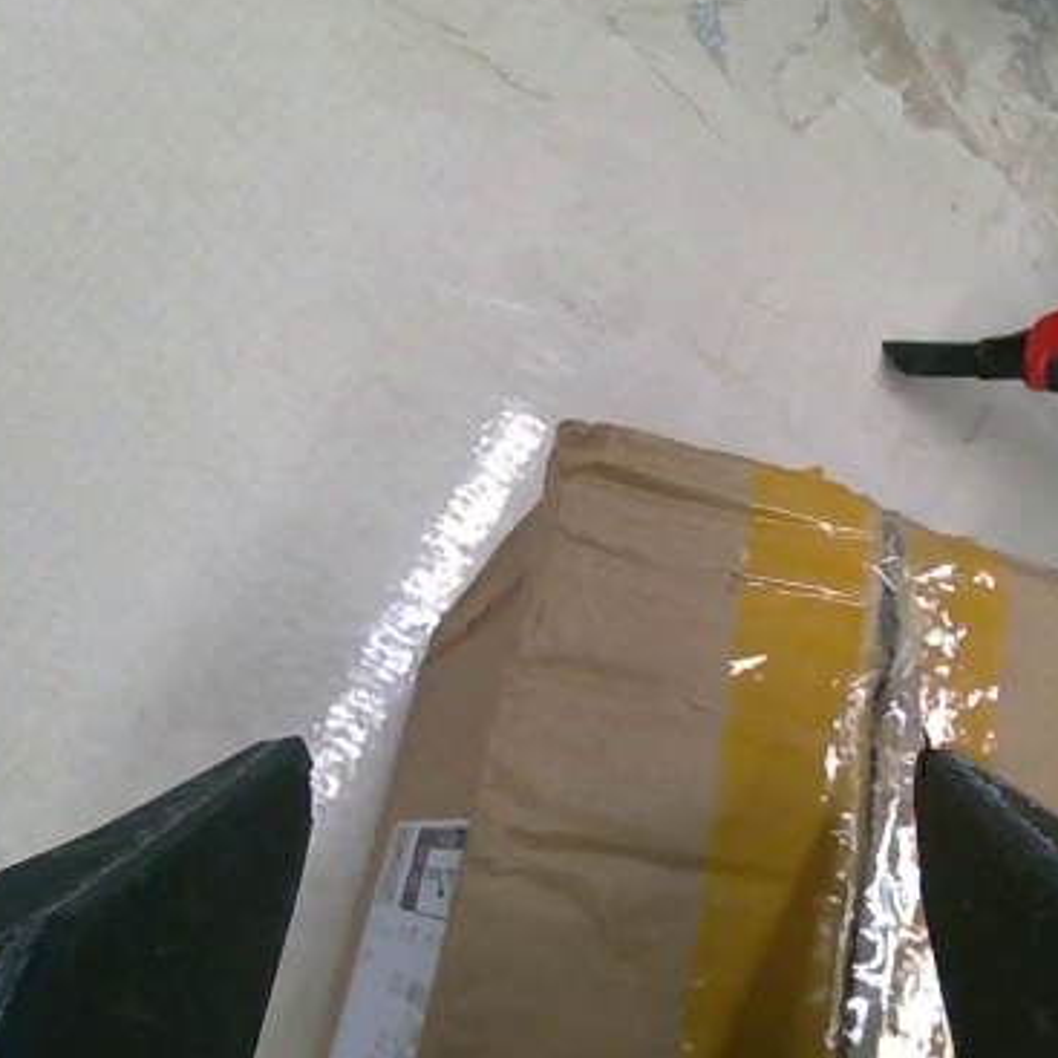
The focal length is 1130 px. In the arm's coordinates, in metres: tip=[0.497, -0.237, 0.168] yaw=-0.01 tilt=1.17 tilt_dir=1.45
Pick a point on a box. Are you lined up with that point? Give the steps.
Box: pixel (641, 1030)
Going straight down, the gripper lands at: (588, 783)
Gap right in the image ≈ 0.008 m
Gap up in the image ≈ -0.033 m
Image right, in the arm's axes = (cos(yaw), sin(yaw)) = (cos(-0.01), sin(-0.01)) = (1.000, -0.010)
Image up, in the arm's axes = (-sin(yaw), cos(yaw)) = (0.010, 1.000)
Move = gap right * image right + gap up * image up = 0.008 * (1.000, -0.010) + (-0.033) * (0.010, 1.000) = (0.008, -0.033) m
Target = tip + move = (0.497, -0.237) + (0.008, -0.033) = (0.505, -0.270) m
Length of the move = sqrt(0.008^2 + (-0.033)^2) = 0.034 m
Lined up (within 0.02 m)? 0.034 >= 0.02, so no
